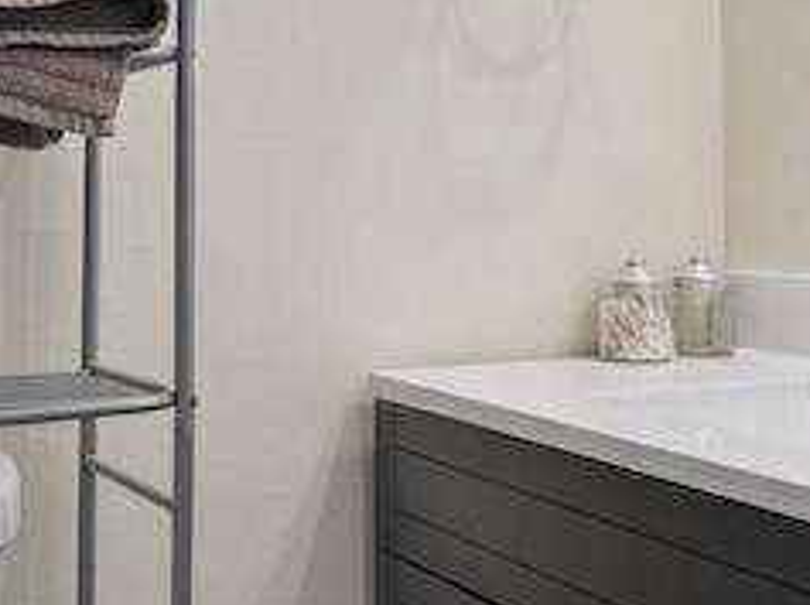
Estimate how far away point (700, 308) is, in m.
1.803
